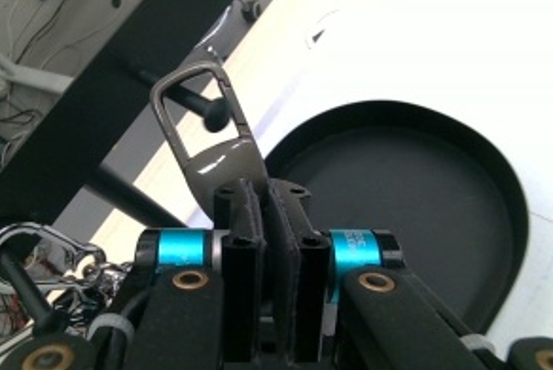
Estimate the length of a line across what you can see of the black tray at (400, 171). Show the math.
Actual span ≈ 14.4 cm
Edges: (307, 122), (522, 261)
Apparent span = √((522 − 307)² + (261 − 122)²) = 256 px
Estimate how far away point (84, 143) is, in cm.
12.6
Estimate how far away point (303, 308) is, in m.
0.08
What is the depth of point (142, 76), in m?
0.13
